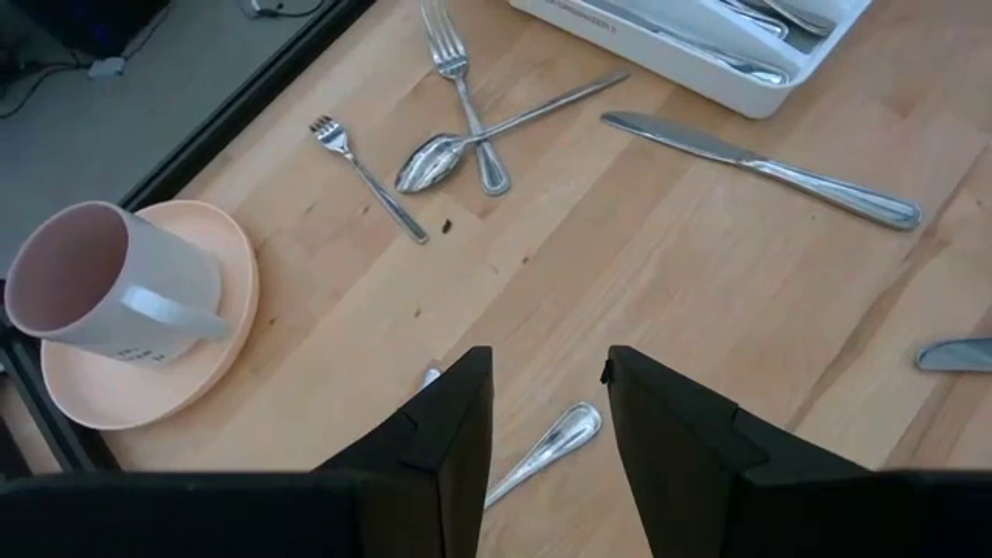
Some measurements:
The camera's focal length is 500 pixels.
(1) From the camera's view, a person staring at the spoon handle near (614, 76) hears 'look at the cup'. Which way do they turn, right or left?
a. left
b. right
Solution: a
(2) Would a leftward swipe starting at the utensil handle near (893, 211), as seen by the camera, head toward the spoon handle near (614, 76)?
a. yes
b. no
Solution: a
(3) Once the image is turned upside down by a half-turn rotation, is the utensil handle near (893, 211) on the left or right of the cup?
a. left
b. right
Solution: a
